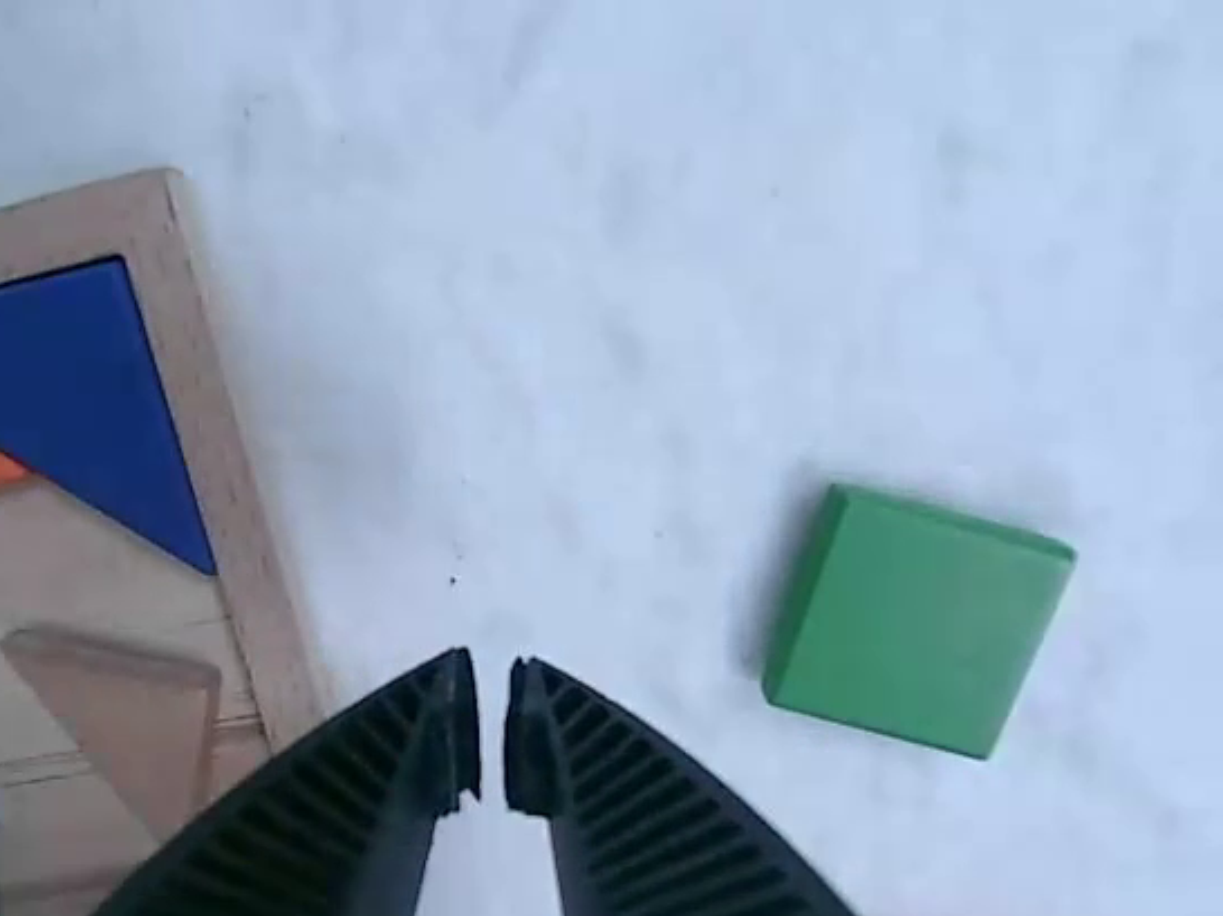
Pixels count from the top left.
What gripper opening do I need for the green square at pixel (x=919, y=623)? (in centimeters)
3.7 centimeters
